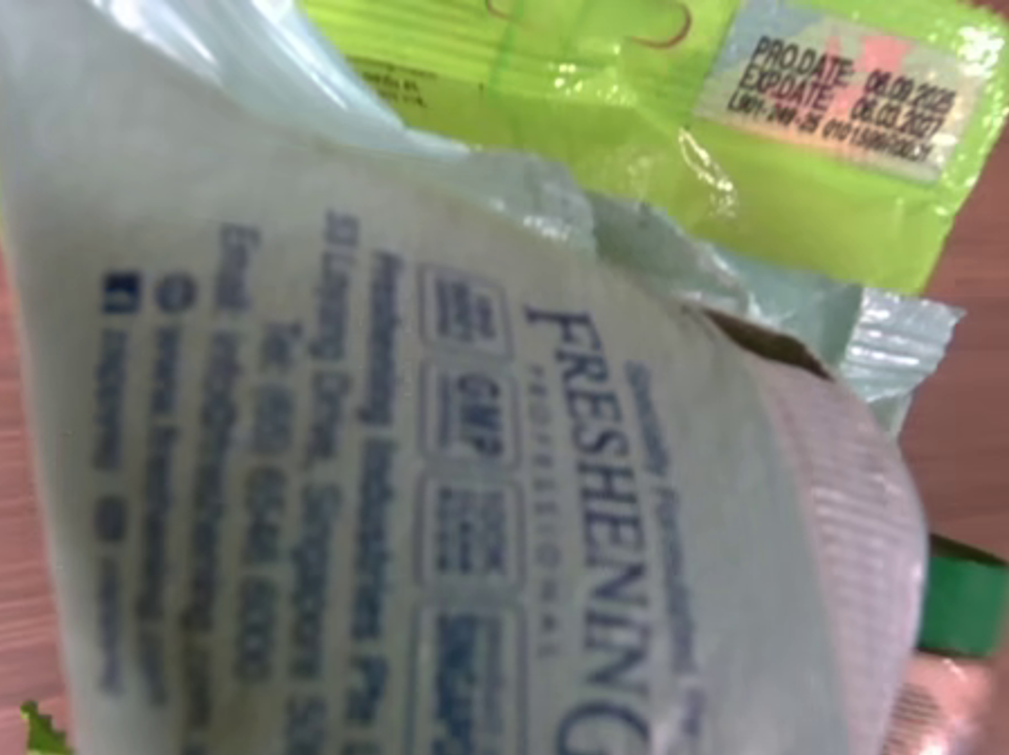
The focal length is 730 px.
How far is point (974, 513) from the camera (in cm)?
27.2
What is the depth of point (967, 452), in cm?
26.5
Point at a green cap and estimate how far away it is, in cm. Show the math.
Position in the image: (969, 576)
Edges: (962, 654), (974, 549)
Size in pixels = √((974 - 962)² + (654 - 549)²) = 106 px
Actual size ≈ 2.6 cm
Depth = focal length × actual size / size in pixels = 730 × 2.6 / 106 = 17.9 cm
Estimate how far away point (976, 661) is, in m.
0.182
